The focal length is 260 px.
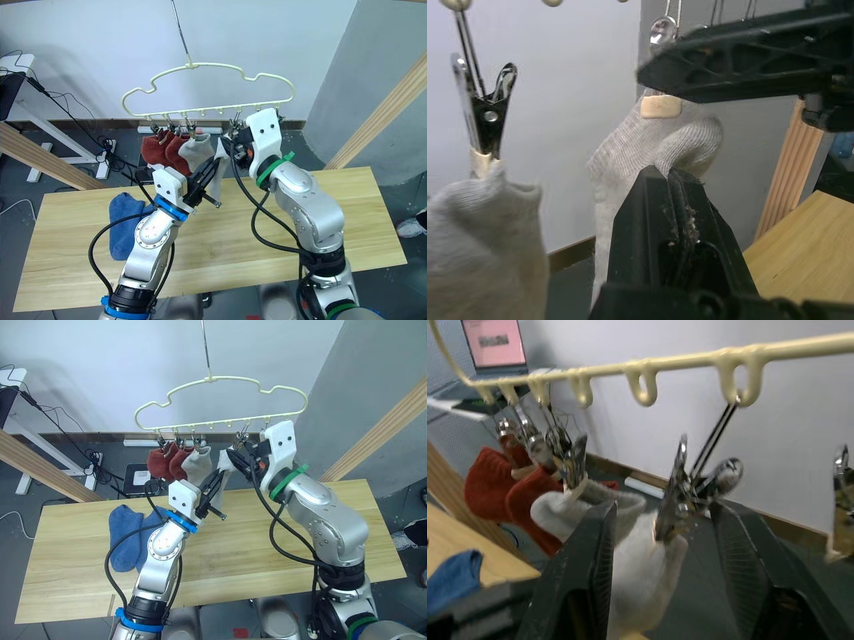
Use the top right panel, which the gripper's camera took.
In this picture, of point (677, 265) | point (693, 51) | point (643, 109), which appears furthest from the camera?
point (643, 109)

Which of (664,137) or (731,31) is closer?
(731,31)

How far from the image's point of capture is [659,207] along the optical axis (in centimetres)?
7.0

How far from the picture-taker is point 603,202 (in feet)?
0.459

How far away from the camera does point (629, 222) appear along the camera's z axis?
0.070 m

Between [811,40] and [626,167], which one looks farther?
[626,167]

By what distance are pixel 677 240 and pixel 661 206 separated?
0.034 feet

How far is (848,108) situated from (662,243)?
0.086 metres

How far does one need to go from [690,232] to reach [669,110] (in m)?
0.067

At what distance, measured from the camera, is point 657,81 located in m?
0.113

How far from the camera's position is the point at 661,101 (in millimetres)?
121

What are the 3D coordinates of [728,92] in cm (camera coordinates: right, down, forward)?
(3.3, -2.5, 9.8)

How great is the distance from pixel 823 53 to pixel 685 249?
7.3cm

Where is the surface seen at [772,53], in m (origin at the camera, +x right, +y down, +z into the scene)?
(0.042, -0.034, 0.082)

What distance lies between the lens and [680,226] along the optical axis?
0.220ft

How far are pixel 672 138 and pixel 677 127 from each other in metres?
0.011

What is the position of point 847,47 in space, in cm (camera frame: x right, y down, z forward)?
(6.1, -3.3, 7.6)

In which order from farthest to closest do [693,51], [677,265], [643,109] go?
[643,109], [693,51], [677,265]

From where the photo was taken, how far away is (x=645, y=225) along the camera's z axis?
0.065m

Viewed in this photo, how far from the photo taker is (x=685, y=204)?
0.237 ft

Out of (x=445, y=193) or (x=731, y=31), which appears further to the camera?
(x=445, y=193)

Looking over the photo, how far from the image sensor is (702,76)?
9.7 centimetres

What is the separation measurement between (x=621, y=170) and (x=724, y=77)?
68 mm
